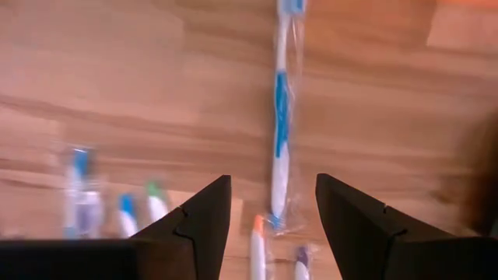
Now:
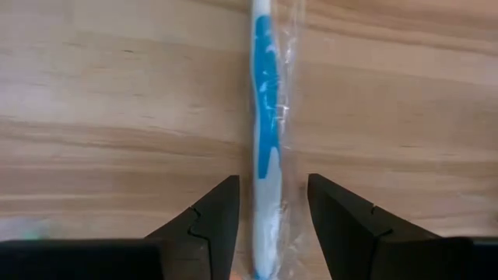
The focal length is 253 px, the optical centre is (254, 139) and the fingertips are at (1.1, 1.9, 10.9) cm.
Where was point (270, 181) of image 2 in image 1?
[282, 160]
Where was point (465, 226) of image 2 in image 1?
[409, 198]
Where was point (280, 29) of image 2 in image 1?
[290, 76]
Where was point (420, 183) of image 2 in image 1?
[379, 168]
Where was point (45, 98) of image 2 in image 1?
[163, 110]
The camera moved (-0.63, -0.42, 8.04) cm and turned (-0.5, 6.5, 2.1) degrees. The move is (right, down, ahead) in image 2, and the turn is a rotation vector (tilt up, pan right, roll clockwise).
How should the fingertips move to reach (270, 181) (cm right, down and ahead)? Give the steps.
In image 1: (282, 160)
Lens distortion: small
With the camera's turn undone = (282, 160) rotated by (0.5, -6.5, -2.1) degrees = (254, 157)
Disparity in y = 157 - 181 = -24 px
Pixels from centre = 157 - 139 = 18 px
Depth = (focal length × move down - pixels from centre × move ahead) / disparity = (253 × (-0.42) - 18 × 8.04) / (-24) = (-106.26 - 144.72) / (-24) = -250.98 / (-24) = 10.5 cm
Right of the camera = (x - centre x) × depth / focal length = (270 - 254) × 10.5 / 253 = 0.7 cm
Down from the camera = (y - centre y) × depth / focal length = (181 - 139) × 10.5 / 253 = 1.7 cm
From the fingertips = (right, down, depth) - fingertips = (0.7, 1.7, 10.5) - (1.1, 1.9, 10.9) = (-0.4, -0.2, -0.4) cm
If I closed now, would that point be between the fingertips? yes
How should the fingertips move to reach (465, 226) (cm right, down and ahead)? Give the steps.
In image 1: (409, 198)
Lens distortion: small
With the camera's turn undone = (409, 198) rotated by (0.5, -6.5, -2.1) degrees = (374, 187)
Disparity in x = 374 - 465 = -91 px
Pixels from centre = 374 - 254 = 120 px
Depth = (focal length × move right - pixels from centre × move ahead) / disparity = (253 × (-0.63) - 120 × 8.04) / (-91) = (-159.39 - 964.8) / (-91) = -1124.19 / (-91) = 12.4 cm
Right of the camera ≈ 10.5 cm
Down from the camera ≈ 4.3 cm
From the fingertips = (right, down, depth) - fingertips = (10.5, 4.3, 12.4) - (1.1, 1.9, 10.9) = (9.4, 2.4, 1.5) cm
If I closed now, would that point be between the fingertips? no
